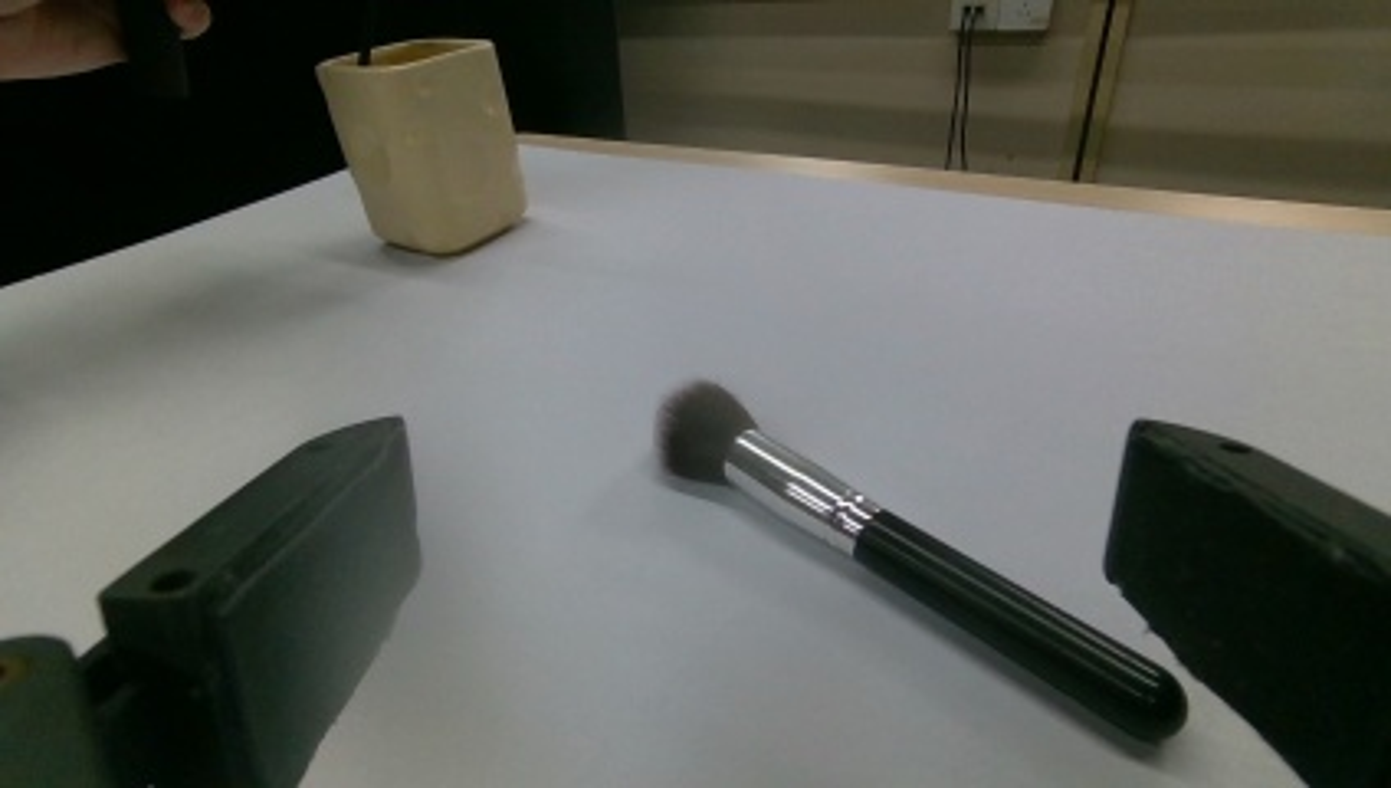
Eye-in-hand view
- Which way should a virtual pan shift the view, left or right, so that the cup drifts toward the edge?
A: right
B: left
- A: right
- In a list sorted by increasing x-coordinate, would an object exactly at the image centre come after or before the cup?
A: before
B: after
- B: after
